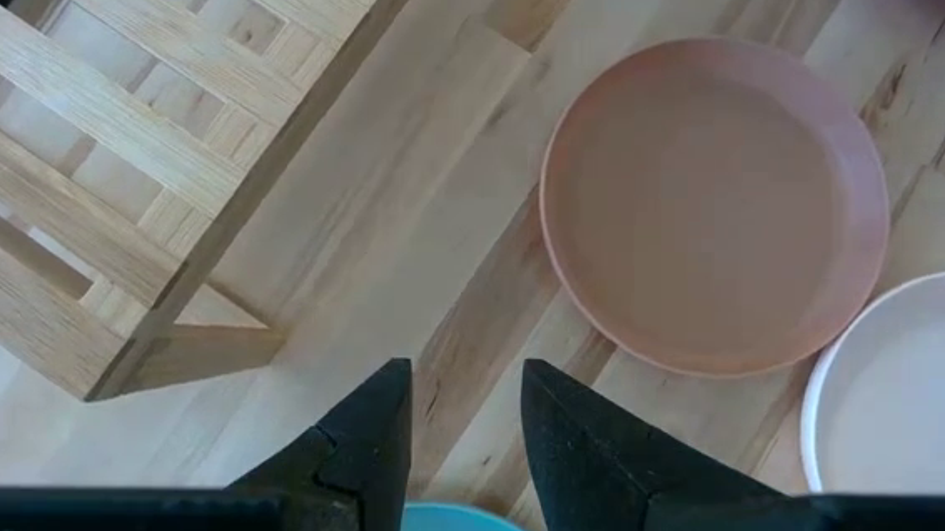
> Measure the gap from the fingertips to the brown plate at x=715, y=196.
26.5 cm
